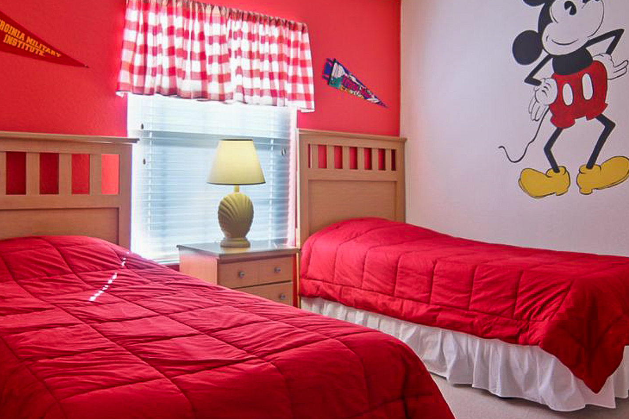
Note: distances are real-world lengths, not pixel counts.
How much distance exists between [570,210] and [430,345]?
134cm

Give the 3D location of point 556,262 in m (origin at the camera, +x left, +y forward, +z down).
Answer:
(-1.17, 2.88, 0.26)

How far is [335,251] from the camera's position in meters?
3.46

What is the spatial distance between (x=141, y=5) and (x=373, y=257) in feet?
6.21

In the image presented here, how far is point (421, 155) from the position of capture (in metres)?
4.40

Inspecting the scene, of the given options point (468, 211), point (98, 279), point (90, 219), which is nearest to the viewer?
point (98, 279)

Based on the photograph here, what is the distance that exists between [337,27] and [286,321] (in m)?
2.87

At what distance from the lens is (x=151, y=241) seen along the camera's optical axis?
10.6ft

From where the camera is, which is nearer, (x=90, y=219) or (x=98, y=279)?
(x=98, y=279)

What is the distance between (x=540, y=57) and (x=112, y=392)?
3.38m

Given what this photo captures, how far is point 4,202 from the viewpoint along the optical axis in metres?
2.57

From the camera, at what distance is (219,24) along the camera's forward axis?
3.33 meters

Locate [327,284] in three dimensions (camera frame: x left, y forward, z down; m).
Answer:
(-0.07, 3.45, 0.45)

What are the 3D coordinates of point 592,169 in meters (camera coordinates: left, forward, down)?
(-1.62, 3.46, -0.24)

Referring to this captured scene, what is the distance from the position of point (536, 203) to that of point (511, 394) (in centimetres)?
151

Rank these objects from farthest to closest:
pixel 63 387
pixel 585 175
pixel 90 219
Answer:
pixel 585 175, pixel 90 219, pixel 63 387

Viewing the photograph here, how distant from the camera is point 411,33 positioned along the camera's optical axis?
4.43 meters

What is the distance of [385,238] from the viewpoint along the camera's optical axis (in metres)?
3.49

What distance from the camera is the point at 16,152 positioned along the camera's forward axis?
2.68 m

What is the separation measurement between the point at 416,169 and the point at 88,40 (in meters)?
2.57

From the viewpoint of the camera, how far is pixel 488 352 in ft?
8.83

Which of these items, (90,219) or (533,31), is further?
(533,31)

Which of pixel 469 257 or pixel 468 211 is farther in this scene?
pixel 468 211
